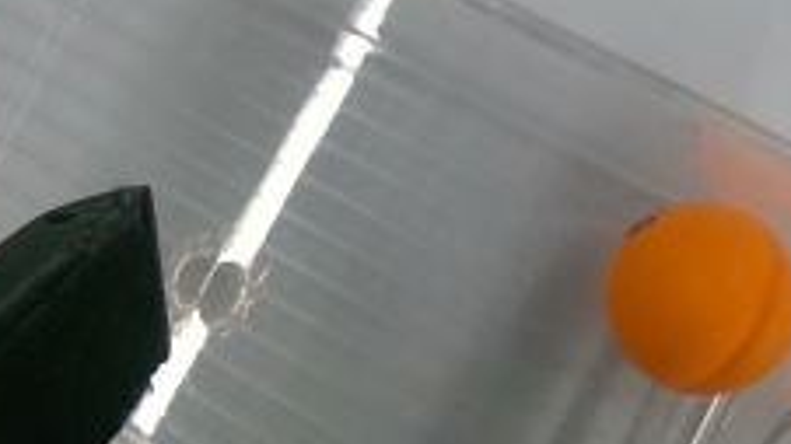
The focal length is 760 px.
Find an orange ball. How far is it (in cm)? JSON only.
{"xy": [701, 277], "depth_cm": 14.8}
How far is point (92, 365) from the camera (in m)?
0.07
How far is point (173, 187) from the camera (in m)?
0.21
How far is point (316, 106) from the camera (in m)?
0.20
